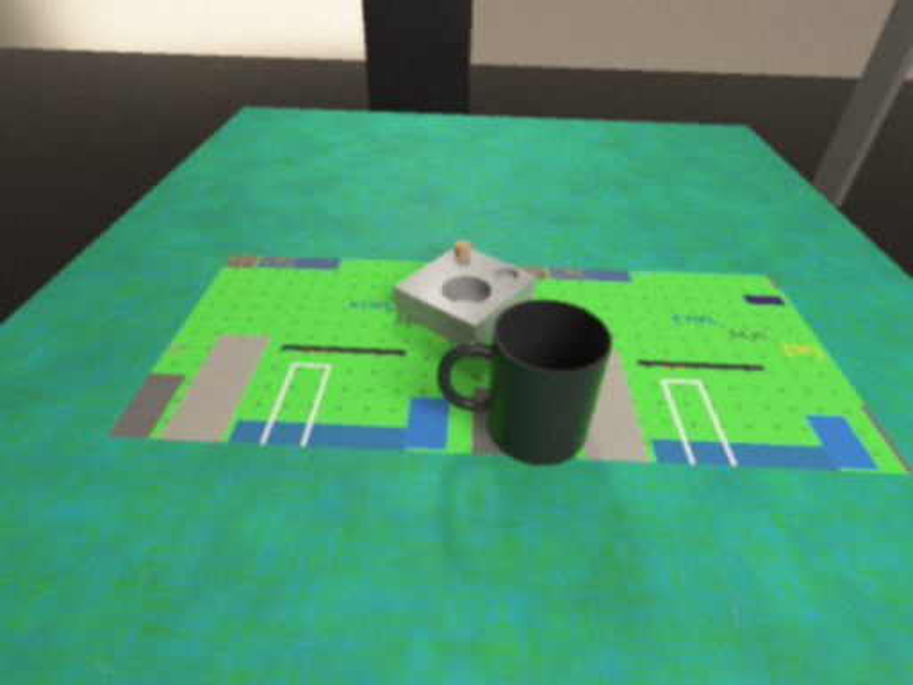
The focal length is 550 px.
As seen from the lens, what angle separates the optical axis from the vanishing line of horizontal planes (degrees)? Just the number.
40
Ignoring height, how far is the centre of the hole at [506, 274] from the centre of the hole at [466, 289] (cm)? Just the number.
4.8
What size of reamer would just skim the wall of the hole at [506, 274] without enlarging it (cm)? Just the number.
2.4
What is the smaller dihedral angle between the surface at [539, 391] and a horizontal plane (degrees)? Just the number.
89
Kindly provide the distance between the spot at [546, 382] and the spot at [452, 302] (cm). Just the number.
17.7
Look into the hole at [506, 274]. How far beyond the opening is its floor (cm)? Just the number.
0.6
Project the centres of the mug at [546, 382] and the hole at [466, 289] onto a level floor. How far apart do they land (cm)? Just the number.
15.0
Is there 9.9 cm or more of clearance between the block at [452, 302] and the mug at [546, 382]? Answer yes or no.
no
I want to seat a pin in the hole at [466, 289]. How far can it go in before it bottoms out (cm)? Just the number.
1.6
